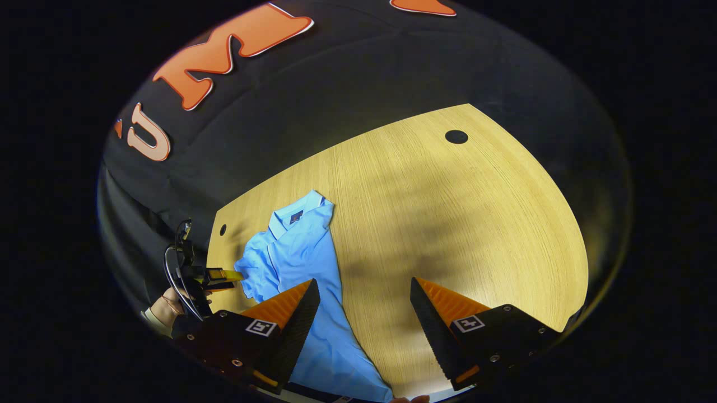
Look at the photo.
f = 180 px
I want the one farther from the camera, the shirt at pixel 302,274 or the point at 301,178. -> the point at 301,178
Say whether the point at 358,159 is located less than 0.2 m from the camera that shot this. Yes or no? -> no
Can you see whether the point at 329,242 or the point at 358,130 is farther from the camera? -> the point at 358,130
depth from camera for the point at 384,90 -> about 0.342 m
